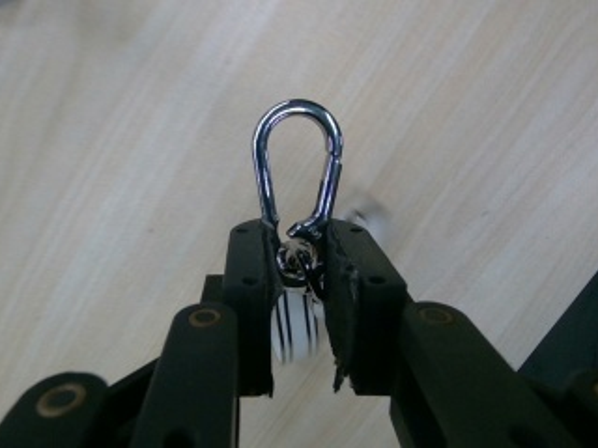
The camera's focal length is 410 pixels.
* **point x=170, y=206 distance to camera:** 18.8 centimetres
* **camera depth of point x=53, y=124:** 18.3 centimetres
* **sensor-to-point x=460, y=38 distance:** 18.5 centimetres
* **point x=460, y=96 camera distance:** 18.8 centimetres
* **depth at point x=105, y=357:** 19.5 centimetres
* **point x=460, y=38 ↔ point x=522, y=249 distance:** 9.9 centimetres
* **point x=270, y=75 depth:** 18.4 centimetres
